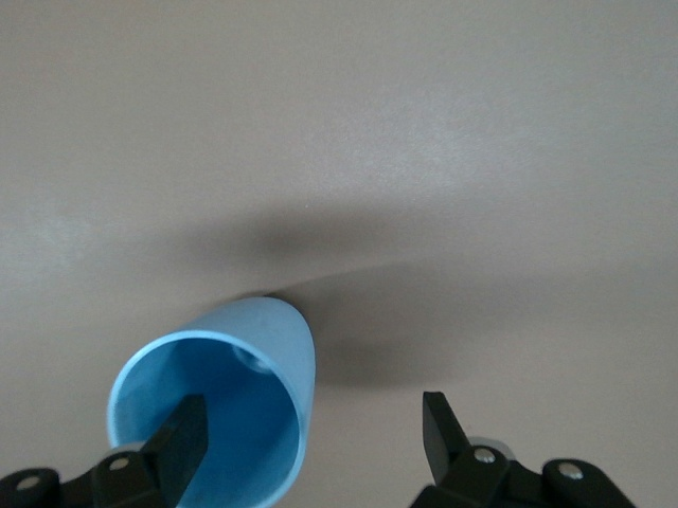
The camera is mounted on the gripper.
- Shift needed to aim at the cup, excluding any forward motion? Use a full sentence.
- Aiming the tool tip at the cup without moving forward requires 1.1 inches to the left and 1.3 inches down.
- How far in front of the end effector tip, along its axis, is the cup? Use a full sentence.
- Along the gripper's pointing direction, the cup lies ahead of the fingertips by 1.5 inches.
